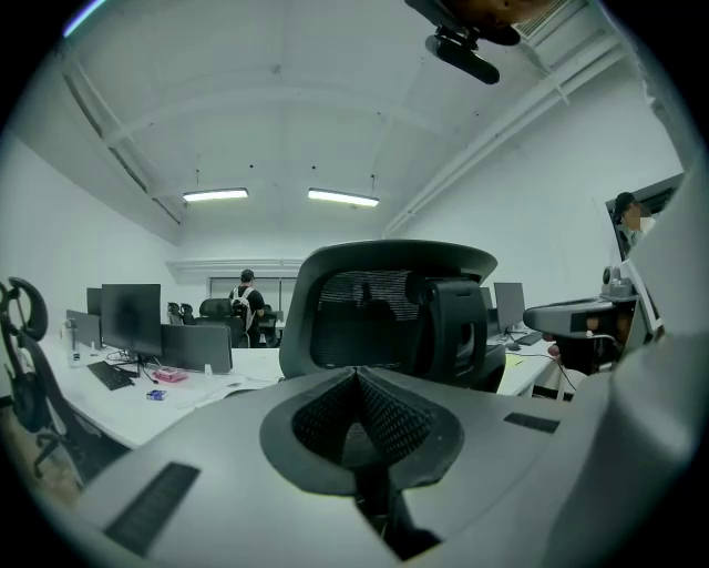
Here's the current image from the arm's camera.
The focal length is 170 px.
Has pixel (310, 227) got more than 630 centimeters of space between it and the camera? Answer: no
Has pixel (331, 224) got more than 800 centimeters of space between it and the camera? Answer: no
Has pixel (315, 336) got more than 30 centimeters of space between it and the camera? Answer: no
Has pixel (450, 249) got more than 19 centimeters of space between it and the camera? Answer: no
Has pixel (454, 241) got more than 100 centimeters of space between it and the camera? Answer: yes
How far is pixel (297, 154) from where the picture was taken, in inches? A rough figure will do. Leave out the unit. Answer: 90
